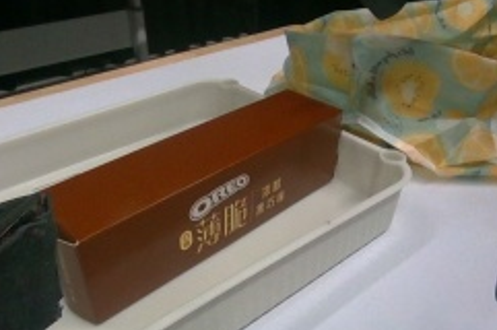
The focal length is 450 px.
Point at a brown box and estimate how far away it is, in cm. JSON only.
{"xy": [155, 209], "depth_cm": 21.1}
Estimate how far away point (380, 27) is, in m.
0.435
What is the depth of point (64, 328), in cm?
21.9
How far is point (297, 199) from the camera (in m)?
0.295
